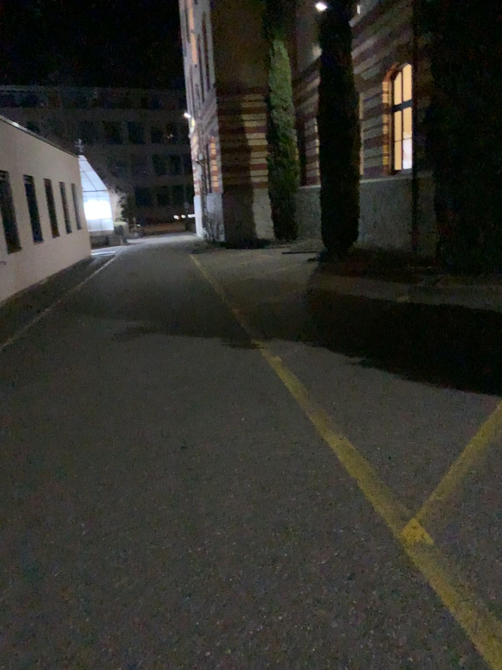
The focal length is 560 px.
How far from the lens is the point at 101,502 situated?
9.97ft

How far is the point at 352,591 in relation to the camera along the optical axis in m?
2.19

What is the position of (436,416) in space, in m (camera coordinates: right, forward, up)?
(1.27, 3.78, -0.60)

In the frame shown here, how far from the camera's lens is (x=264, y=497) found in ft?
9.65

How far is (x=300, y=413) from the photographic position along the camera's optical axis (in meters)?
4.05

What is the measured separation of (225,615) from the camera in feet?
6.97

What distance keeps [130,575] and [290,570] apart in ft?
2.26

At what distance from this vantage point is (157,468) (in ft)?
11.1

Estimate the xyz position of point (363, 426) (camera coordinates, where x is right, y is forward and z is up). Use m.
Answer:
(0.76, 3.73, -0.66)

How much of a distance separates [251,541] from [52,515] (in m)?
1.12

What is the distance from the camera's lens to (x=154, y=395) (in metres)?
4.72

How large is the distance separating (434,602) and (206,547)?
1.01 m

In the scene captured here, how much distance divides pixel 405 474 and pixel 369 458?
0.27 m

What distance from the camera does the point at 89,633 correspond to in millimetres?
2094

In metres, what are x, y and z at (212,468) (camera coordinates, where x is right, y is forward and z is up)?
(-0.23, 3.32, -0.84)

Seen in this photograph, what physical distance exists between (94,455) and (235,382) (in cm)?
157

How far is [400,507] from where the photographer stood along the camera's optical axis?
275 centimetres
